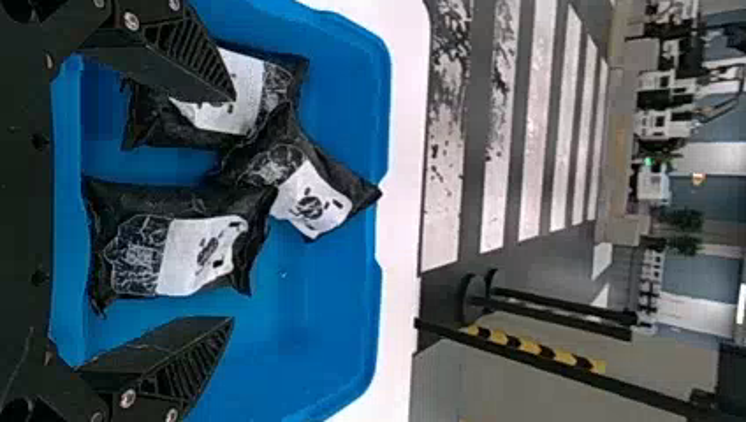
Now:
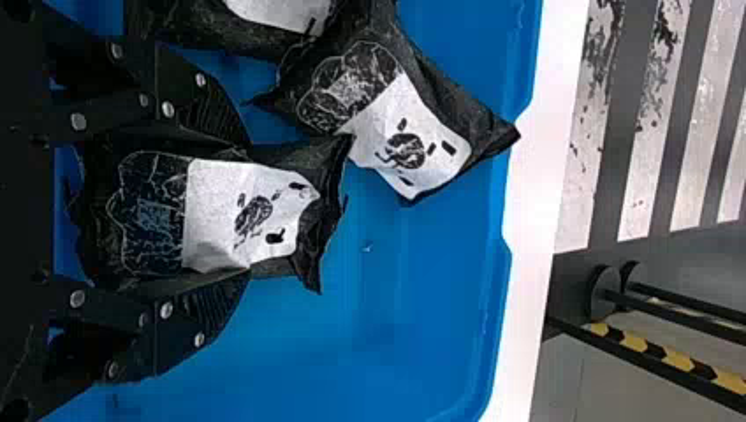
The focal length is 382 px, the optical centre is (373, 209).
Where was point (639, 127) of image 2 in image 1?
[488, 157]
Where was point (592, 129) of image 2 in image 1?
[453, 159]
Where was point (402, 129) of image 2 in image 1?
[307, 194]
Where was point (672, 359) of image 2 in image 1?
[526, 347]
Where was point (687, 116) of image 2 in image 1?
[522, 148]
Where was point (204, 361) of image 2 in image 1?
hidden
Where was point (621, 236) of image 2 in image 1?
[483, 248]
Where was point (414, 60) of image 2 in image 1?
[314, 152]
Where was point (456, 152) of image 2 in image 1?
[343, 206]
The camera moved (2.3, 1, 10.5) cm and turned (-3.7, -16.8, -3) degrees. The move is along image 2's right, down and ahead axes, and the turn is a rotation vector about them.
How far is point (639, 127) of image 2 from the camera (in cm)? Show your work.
Match in image 1: (488, 157)
Lens distortion: small
Without the rotation = (488, 157) rotated by (3.7, 16.8, 3) degrees = (633, 132)
Disparity in x = 633 - 639 = -6 px, too small to triangulate
Estimated depth ~ 207.0 cm
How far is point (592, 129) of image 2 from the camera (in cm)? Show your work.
Match in image 1: (453, 159)
Lens distortion: small
Without the rotation = (453, 159) rotated by (3.7, 16.8, 3) degrees = (587, 134)
Disparity in x = 587 - 592 = -5 px, too small to triangulate
Estimated depth ~ 180.5 cm
